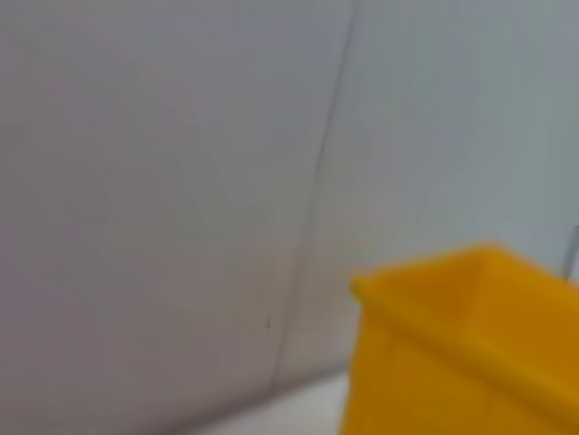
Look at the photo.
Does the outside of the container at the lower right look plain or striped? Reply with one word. Plain
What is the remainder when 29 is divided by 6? The remainder is 5.
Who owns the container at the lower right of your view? Can't tell from the photo.
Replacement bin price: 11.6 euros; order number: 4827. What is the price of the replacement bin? 11.6 euros
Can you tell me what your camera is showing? A blurry view of an open yellow-orange container in front of a grey wall with a dark seam running down it.
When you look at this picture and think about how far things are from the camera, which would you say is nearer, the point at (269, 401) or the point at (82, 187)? the point at (82, 187)
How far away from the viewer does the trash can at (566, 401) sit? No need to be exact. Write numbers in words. seventeen inches
